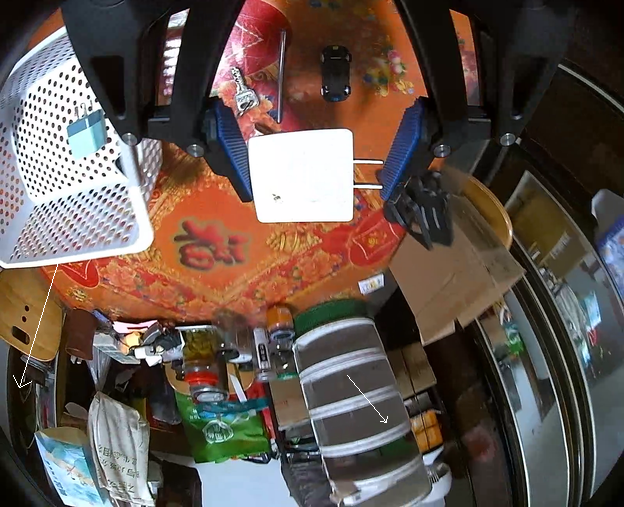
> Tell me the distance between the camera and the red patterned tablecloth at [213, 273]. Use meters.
The depth is 0.429 m.
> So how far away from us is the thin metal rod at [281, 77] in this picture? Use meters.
The thin metal rod at [281, 77] sits about 0.200 m away.
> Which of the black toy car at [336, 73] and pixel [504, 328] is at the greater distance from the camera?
That would be pixel [504, 328].
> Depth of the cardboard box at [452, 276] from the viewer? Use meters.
Estimated at 0.359 m.
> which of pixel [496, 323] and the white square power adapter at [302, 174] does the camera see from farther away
Pixel [496, 323].
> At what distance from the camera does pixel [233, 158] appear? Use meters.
It's about 0.079 m away.
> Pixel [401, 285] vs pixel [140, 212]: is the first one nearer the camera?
Nope.
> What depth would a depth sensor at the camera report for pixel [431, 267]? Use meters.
Close to 0.411 m.
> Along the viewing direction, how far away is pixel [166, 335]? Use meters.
About 0.487 m from the camera.
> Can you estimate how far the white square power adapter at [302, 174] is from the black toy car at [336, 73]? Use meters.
0.184 m or so.
